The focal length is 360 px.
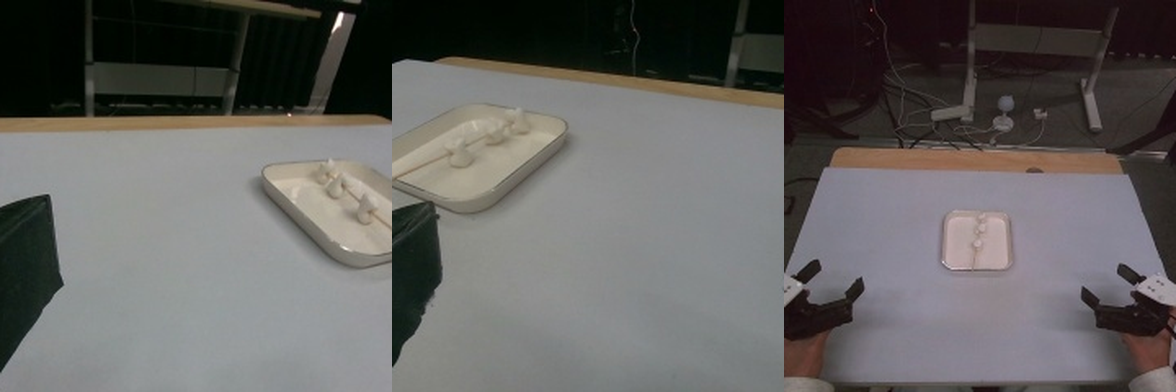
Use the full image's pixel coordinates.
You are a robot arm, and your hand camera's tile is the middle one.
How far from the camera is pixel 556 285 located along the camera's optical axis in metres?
0.211

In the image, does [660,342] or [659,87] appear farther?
[659,87]

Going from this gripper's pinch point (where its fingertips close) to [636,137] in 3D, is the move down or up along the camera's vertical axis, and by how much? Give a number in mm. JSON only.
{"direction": "up", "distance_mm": 63}

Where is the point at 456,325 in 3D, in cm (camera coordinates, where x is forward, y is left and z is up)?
(19.1, 7.2, -7.1)

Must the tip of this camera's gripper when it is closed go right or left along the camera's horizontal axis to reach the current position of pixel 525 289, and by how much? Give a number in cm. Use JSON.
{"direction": "left", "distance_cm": 4.2}

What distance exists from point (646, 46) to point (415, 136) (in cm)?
166.9

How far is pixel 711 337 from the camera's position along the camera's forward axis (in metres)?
0.180

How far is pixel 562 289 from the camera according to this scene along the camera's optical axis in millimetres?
208

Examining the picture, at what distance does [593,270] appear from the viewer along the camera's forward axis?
0.218 m

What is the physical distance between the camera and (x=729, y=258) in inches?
8.66

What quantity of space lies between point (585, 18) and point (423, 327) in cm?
161.0

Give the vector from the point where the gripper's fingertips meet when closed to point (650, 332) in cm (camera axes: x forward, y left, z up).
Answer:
(7.1, -2.7, -6.4)

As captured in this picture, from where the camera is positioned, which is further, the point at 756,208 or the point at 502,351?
the point at 756,208

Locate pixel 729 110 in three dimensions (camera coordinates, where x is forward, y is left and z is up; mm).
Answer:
(390, -153, 93)

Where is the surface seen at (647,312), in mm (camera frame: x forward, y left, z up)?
(193, -32, -63)

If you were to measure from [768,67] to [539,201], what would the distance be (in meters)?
1.598

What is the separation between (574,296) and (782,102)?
36.1cm

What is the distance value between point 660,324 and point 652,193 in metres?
0.114

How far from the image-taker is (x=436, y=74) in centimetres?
56.4

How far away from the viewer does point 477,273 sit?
0.221 meters

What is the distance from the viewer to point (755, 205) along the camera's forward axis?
0.260 meters

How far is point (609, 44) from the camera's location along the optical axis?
1.766 m

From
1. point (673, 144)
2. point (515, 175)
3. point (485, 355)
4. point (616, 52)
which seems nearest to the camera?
point (485, 355)

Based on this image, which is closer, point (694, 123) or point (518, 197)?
point (518, 197)

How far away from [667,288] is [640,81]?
15.23 inches

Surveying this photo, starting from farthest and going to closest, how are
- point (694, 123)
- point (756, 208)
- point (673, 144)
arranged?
point (694, 123)
point (673, 144)
point (756, 208)

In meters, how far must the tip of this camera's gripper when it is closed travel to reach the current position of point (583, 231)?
0.136
